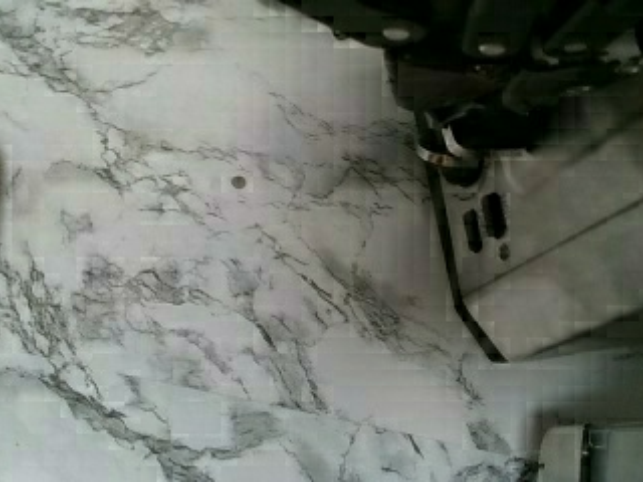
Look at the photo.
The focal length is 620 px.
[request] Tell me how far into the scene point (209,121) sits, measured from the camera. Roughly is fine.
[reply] ~0.27 m
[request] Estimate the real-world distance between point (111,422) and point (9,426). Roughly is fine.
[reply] ~0.03 m
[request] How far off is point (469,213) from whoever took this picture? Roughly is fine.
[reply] ~0.23 m
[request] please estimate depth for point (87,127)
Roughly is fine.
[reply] ~0.26 m
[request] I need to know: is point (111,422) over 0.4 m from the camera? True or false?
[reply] False
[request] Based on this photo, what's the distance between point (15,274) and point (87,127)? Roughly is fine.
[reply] ~0.07 m
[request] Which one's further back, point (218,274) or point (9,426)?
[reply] Point (218,274)
